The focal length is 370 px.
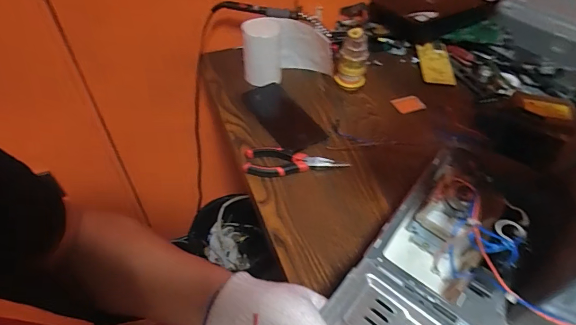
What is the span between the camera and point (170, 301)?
381 millimetres

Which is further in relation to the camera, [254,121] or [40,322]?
[254,121]

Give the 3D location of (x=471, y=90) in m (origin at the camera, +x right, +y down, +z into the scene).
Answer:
(0.349, -0.137, 0.708)

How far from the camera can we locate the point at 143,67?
0.841m

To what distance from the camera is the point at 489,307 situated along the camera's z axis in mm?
387

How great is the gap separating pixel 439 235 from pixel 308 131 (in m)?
0.256

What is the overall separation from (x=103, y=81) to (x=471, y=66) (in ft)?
2.610

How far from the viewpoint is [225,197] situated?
1.127 meters

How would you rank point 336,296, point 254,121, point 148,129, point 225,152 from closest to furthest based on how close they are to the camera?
1. point 336,296
2. point 254,121
3. point 148,129
4. point 225,152

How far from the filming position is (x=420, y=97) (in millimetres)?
701

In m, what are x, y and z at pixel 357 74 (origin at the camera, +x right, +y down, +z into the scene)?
(0.127, -0.161, 0.681)

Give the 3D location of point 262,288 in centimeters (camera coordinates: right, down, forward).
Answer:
(-2.4, 11.9, 35.2)

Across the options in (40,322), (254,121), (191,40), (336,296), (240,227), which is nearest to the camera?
(40,322)

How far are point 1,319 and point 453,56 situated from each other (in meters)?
0.800

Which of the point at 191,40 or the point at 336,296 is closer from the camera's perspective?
the point at 336,296

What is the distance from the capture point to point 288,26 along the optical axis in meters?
0.653

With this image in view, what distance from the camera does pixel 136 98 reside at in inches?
35.46

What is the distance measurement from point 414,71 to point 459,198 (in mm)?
381

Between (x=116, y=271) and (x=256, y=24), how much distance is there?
0.470 m

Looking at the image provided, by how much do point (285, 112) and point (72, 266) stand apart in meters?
0.389

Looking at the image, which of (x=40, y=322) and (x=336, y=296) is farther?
(x=336, y=296)

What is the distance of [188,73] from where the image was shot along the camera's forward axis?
2.791ft

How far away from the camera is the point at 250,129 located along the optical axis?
0.635 metres
